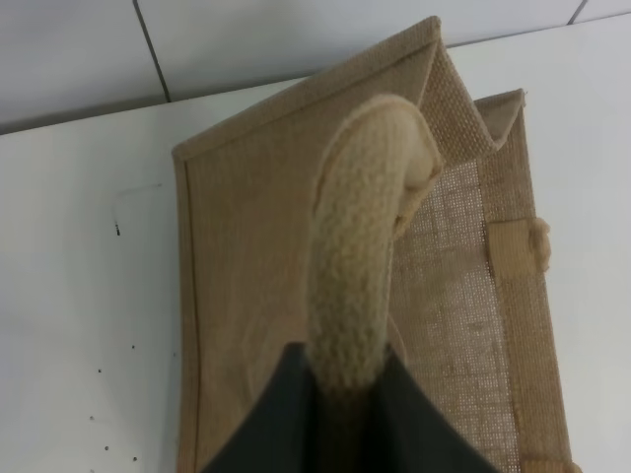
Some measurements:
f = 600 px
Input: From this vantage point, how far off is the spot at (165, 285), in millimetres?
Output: 518 mm
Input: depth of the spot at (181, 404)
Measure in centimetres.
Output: 48.4 cm
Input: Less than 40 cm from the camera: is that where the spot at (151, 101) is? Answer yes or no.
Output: no
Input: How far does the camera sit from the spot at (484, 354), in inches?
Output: 16.6 in
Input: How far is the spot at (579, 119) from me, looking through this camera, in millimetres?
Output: 574 mm
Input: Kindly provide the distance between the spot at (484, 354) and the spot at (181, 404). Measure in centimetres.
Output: 24.0 cm
